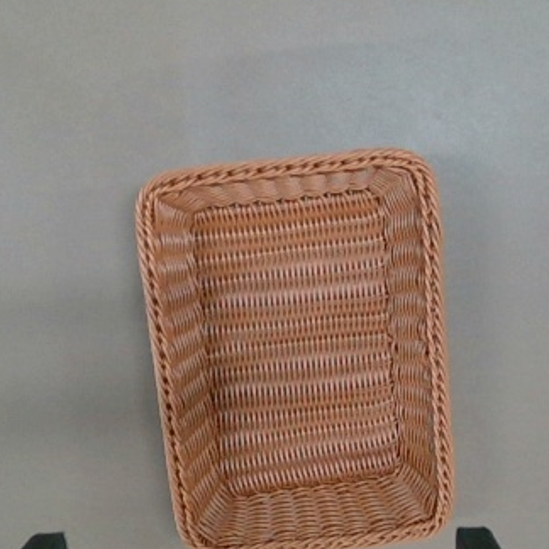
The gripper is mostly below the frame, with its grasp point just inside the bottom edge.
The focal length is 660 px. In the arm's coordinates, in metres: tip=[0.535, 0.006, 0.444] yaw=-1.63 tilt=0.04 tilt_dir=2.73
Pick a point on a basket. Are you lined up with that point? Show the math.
Basket: pixel (293, 270)
Where the gripper would land: (297, 292)
Offset right in the image ≈ -0.002 m
Offset up in the image ≈ 0.021 m
Image right, in the arm's axes = (cos(yaw), sin(yaw)) = (cos(-1.63), sin(-1.63)) = (-0.059, -0.998)
Image up, in the arm's axes = (-sin(yaw), cos(yaw)) = (0.998, -0.059)
Move = offset right × image right + offset up × image up = -0.002 × (-0.059, -0.998) + 0.021 × (0.998, -0.059) = (0.021, 0.001) m
New position = tip + move = (0.535, 0.006) + (0.021, 0.001) = (0.556, 0.007) m
Length of the move = √(0.021² + 0.001²) = 0.021 m
Lined up (within 0.02 m)? 0.021 ≥ 0.02, so no
